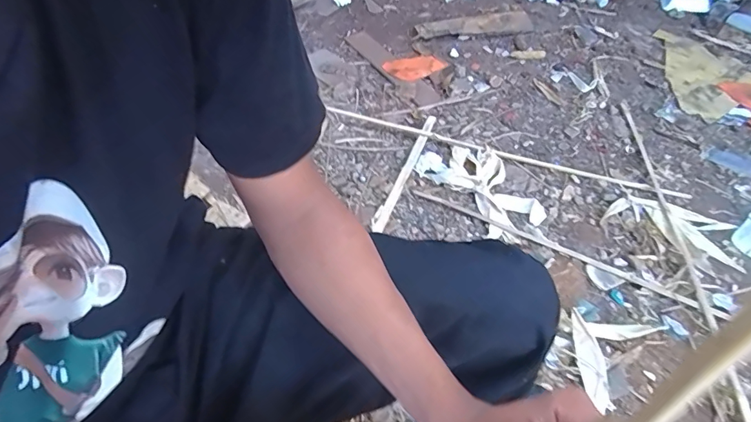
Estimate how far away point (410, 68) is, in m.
1.500
